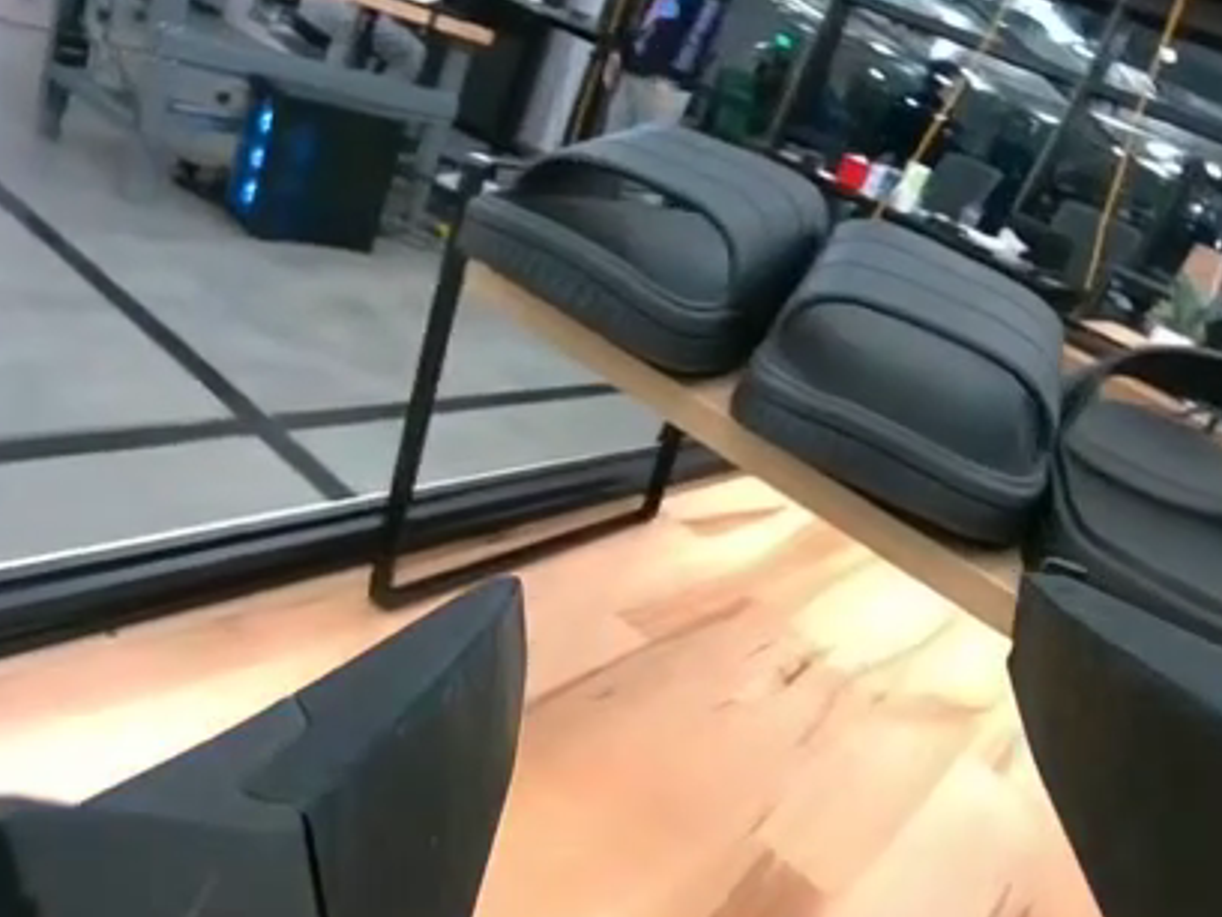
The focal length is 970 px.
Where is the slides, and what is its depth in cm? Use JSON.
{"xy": [920, 364], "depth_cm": 27.3}
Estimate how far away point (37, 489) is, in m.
1.79
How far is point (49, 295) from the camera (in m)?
2.46
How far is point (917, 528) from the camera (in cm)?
26.3
